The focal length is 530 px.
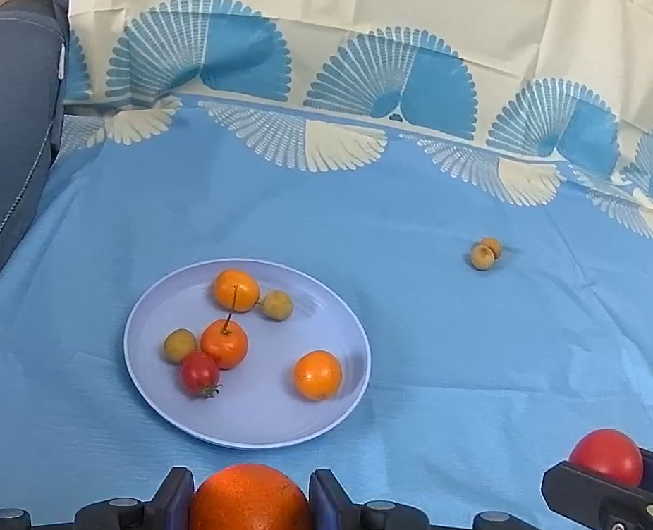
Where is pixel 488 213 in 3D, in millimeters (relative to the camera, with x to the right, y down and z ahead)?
(206, -70, 647)

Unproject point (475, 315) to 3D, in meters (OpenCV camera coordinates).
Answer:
(0.147, 0.046, 0.502)

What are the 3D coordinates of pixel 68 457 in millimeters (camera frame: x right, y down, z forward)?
(-169, 123, 297)

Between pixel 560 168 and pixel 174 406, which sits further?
pixel 560 168

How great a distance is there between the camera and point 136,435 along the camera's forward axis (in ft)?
1.063

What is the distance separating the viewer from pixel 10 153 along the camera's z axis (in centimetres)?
44.1

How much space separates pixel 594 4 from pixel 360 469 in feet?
2.569

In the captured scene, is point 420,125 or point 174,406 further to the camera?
point 420,125

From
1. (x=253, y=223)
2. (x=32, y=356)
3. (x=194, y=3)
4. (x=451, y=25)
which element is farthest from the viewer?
(x=451, y=25)

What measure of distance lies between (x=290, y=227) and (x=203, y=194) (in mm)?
100

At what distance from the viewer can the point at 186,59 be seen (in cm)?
63.7

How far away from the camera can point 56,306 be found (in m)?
0.389

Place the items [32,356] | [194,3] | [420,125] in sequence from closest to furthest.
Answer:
[32,356] → [194,3] → [420,125]

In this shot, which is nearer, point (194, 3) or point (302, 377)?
point (302, 377)

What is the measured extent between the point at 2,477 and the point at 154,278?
222mm

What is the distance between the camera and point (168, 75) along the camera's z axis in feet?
2.105

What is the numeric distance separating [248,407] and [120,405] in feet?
0.303

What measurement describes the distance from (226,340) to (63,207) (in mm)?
236

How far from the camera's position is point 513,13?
694mm

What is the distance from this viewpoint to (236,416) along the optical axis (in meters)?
0.358

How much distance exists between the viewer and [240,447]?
0.324 meters

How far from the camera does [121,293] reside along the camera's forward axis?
16.63 inches

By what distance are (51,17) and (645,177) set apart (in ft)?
3.258
